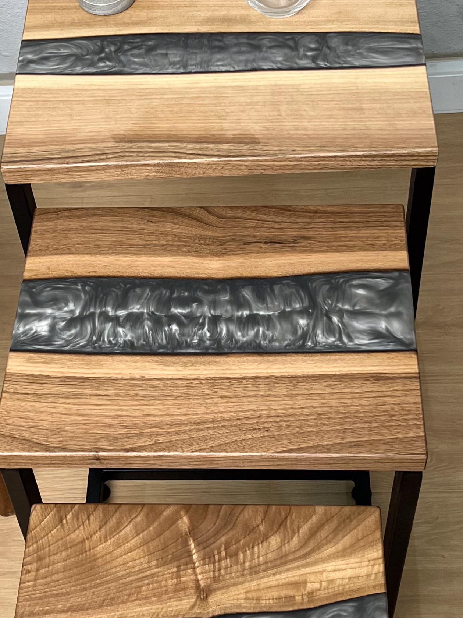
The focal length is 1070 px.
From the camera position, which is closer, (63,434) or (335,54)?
(63,434)

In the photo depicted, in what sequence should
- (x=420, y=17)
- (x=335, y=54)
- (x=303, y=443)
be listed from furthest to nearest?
1. (x=420, y=17)
2. (x=335, y=54)
3. (x=303, y=443)

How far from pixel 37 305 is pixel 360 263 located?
38 centimetres

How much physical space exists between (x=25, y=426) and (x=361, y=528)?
37 centimetres

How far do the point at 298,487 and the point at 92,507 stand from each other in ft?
1.52

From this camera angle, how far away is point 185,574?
1093 millimetres

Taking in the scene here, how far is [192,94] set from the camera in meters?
1.32

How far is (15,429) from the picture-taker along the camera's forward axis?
1.14 meters

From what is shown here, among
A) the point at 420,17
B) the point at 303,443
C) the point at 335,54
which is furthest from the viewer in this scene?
the point at 420,17

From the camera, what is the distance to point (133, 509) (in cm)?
115

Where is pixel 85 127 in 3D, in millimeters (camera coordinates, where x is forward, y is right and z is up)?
(1300, -178, 221)

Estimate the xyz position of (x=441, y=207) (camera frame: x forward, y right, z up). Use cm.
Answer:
(186, 36, 17)

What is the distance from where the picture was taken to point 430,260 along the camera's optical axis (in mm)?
1783

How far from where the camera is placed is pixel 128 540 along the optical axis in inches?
44.1

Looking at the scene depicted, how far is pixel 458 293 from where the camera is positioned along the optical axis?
174cm

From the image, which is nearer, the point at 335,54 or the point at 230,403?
the point at 230,403

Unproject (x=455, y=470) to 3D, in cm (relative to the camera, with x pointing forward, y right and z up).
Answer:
(155, 32, -23)

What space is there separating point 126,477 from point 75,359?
0.39 metres

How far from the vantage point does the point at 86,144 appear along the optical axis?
4.21 feet

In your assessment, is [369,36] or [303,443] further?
[369,36]

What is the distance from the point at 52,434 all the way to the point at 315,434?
0.91 feet

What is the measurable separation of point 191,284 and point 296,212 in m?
0.18

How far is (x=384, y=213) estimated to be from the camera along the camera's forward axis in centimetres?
132
